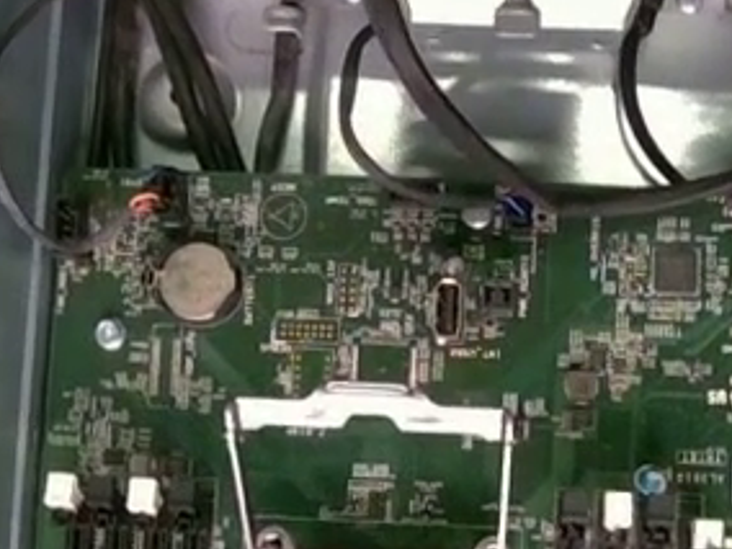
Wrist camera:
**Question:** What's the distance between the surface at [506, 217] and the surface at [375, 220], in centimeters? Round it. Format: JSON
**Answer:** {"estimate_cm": 4}

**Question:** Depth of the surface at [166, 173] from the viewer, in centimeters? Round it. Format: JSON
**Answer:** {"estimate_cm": 26}

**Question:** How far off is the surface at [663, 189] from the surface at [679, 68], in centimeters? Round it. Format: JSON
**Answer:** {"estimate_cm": 4}

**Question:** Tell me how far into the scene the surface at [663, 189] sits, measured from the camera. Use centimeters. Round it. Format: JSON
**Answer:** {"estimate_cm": 25}

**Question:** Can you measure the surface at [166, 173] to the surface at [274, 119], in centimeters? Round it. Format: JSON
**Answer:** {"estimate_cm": 4}

